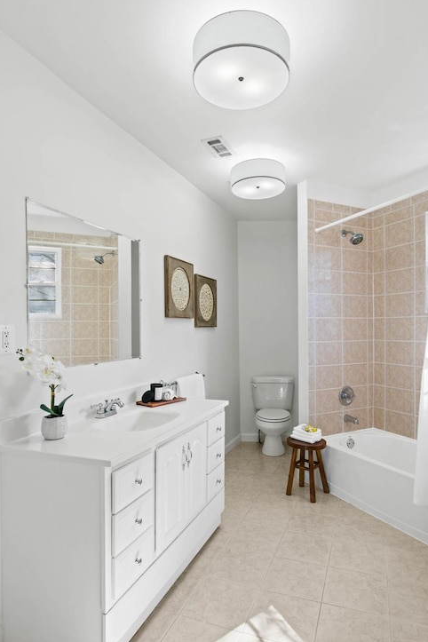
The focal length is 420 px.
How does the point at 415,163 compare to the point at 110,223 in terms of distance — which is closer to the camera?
the point at 110,223

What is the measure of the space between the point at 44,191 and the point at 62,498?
4.32ft

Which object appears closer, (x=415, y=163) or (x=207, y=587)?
(x=207, y=587)

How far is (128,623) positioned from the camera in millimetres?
1619

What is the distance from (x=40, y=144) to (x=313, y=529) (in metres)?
2.63

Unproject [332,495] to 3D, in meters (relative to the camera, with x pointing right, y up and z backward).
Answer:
(0.89, -1.32, -3.11)

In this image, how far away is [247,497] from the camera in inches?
123

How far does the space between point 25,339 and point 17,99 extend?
3.32 ft

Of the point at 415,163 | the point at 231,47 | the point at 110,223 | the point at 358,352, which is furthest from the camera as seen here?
the point at 358,352

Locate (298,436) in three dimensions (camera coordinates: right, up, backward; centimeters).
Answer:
(65, -88, -316)

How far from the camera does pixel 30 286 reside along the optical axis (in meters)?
1.82

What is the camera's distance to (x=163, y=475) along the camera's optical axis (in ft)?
6.24

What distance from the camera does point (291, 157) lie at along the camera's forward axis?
2979 mm

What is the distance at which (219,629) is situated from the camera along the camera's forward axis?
1.74 metres

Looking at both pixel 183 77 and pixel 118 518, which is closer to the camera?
pixel 118 518

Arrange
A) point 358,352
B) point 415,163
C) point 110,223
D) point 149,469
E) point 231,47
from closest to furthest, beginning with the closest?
1. point 231,47
2. point 149,469
3. point 110,223
4. point 415,163
5. point 358,352

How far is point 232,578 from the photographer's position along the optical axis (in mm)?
2097

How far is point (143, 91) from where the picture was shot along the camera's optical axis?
211 centimetres

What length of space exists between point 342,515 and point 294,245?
9.33ft

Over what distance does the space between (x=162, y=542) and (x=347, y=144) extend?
102 inches

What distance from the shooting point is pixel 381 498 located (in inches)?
107

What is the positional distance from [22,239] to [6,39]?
0.80 m

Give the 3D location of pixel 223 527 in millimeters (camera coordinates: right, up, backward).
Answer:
(61, -1316, -2632)
